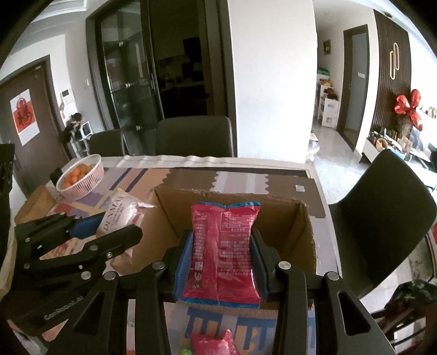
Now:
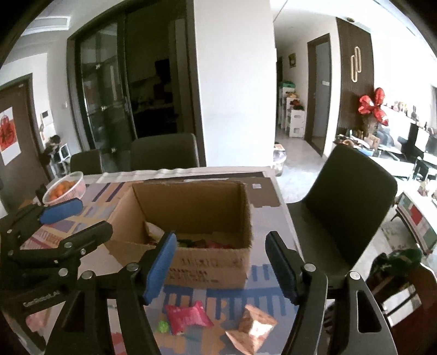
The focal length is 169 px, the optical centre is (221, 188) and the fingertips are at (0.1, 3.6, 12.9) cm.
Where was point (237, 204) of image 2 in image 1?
[288, 224]
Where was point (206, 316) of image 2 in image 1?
[234, 346]
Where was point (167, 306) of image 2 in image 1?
[192, 333]
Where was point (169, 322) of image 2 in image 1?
[193, 350]
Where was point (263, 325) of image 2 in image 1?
out of view
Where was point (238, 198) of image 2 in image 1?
[293, 217]
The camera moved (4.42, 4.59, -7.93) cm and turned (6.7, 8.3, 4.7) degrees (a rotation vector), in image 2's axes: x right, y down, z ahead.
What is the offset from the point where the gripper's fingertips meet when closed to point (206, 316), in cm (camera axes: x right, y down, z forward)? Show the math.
Same point in image 1: (234, 346)
Lens distortion: too large to triangulate
Estimated depth: about 22.6 cm
Right of the camera: about -2.5 cm
Down from the camera: about 21.9 cm
From the fingertips = (right, down, depth) - fingertips = (-2.5, 21.9, 22.6) - (0.1, 3.6, 12.9) = (-2.6, 18.3, 9.7) cm
Between the fingers? no
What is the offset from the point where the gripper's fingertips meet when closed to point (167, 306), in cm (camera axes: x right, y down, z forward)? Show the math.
Same point in image 1: (192, 333)
Lens distortion: too large to triangulate
Estimated depth: about 22.7 cm
Right of the camera: about -9.3 cm
Down from the camera: about 20.4 cm
From the fingertips = (right, down, depth) - fingertips = (-9.3, 20.4, 22.7) - (0.1, 3.6, 12.9) = (-9.4, 16.8, 9.8) cm
Between the fingers? no
